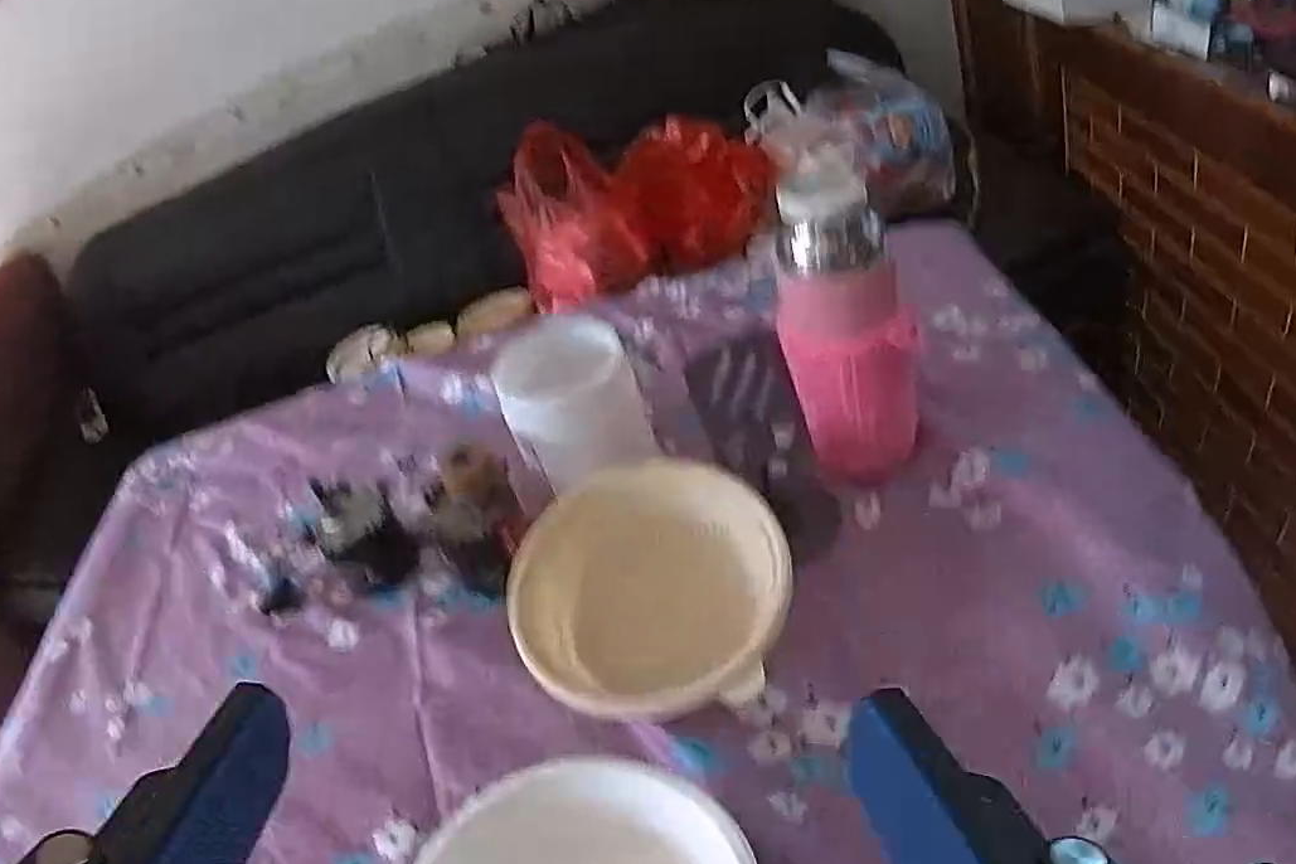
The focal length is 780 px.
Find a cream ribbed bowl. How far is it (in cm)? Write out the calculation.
Location: (651, 583)
Endpoints: (508, 589), (791, 589)
Span in pixels = 791 - 508 = 283 px
Real span ≈ 14.9 cm
Distance from the camera = focal length · real span / span in pixels = 780 · 14.9 / 283 = 41.1 cm
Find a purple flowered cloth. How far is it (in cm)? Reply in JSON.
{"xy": [1043, 583], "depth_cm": 35.5}
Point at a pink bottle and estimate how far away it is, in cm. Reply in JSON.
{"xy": [846, 339], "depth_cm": 39.1}
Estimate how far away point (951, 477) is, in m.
0.431
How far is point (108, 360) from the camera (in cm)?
151.5
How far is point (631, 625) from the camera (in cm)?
42.8
